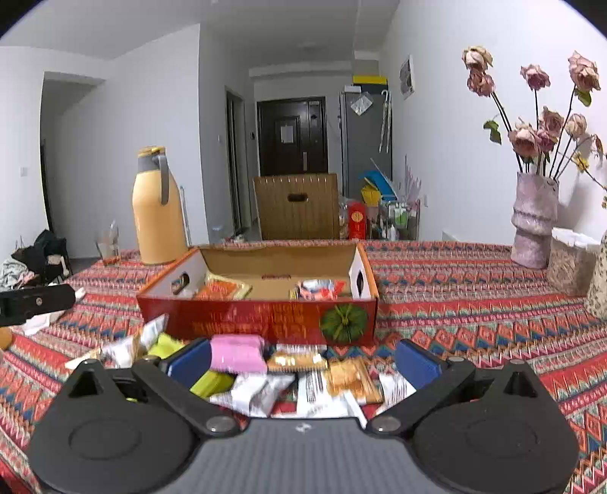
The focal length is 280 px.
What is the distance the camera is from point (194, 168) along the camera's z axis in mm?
2626

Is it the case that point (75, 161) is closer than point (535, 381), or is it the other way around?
point (535, 381)

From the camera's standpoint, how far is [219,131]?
2.976 m

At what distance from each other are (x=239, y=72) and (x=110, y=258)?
13.148 ft

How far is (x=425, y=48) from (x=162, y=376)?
2.146m

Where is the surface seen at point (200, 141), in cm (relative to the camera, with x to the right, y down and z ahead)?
(-106.8, -135.3, 252.3)

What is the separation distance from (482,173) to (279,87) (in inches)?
168.33

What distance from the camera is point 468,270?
1.826ft

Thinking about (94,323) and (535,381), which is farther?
(94,323)

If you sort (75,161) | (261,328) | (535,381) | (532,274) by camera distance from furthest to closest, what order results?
(75,161), (532,274), (261,328), (535,381)

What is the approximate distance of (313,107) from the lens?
4210 millimetres

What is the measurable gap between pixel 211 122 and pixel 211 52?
0.914m

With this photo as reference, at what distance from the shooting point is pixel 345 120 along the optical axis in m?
2.725

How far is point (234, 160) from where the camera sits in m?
3.599

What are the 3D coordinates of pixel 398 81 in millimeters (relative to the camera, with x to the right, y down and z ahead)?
(886, -1810, 2101)

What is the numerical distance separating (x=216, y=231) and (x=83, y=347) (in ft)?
9.589

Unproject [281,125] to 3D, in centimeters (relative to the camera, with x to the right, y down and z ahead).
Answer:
(-39.7, -256.5, 439.2)

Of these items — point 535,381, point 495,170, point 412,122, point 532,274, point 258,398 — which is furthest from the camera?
point 412,122

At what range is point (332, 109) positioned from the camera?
13.764ft

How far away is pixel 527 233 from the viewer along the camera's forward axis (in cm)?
53.9

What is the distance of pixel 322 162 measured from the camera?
459.8cm

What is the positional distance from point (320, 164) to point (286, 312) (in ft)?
15.458
